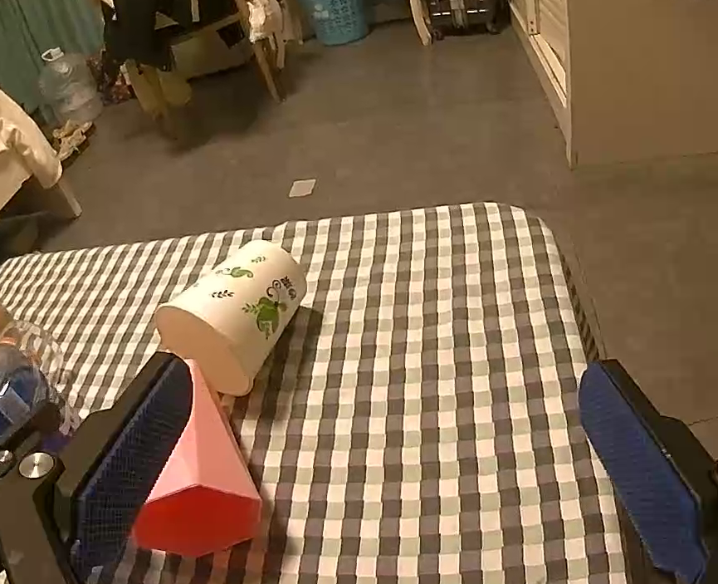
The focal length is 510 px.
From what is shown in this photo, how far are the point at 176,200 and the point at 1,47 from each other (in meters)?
2.54

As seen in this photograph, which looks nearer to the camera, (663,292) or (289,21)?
(663,292)

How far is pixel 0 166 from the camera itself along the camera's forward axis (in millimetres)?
1293

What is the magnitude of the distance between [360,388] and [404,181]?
1.14 meters

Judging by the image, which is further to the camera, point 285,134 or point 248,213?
point 285,134

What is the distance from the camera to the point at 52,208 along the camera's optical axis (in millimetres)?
1650

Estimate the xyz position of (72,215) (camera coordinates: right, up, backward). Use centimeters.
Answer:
(-106.0, 24.5, -166.5)

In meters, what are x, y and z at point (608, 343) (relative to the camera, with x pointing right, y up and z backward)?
(0.451, -0.106, -0.857)

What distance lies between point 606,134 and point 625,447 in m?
1.27

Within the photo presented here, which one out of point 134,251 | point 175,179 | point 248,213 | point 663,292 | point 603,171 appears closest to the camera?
point 134,251

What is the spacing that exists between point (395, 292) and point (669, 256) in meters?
0.88

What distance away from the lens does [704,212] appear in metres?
1.00

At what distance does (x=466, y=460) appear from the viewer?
0.817 ft

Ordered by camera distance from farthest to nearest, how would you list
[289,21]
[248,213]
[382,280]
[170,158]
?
[289,21] → [170,158] → [248,213] → [382,280]

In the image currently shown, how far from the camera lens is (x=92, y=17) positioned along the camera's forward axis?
264.7 centimetres

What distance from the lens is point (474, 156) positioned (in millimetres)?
1384

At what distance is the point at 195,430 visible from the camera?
0.764 feet

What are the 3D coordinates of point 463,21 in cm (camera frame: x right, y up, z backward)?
(46.1, 119.3, -201.3)

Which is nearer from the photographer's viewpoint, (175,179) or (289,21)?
(175,179)

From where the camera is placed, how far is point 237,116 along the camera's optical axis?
196.3 centimetres

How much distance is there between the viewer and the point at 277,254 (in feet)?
1.06

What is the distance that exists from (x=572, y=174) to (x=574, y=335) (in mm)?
1074

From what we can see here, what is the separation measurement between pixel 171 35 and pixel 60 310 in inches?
60.17
